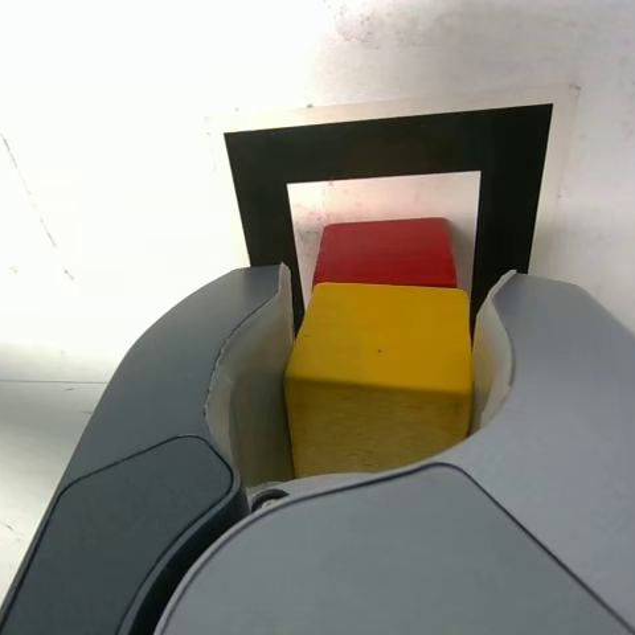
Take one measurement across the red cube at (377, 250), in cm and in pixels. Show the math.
Real size ≈ 4.1 cm
Endpoints: (319, 250), (453, 252)
Size in the image = √((453 - 319)² + (252 - 250)²) = 134 px
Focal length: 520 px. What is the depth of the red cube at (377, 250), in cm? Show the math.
Depth = focal length · real size / size in the image = 520 · 4.1 / 134 = 15.9 cm
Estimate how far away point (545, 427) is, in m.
0.07
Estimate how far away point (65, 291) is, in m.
0.21
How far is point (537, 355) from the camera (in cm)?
7.9
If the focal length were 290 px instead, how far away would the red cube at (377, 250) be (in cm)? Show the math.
Depth = focal length · real size / size in the image = 290 · 4.1 / 134 = 8.9 cm
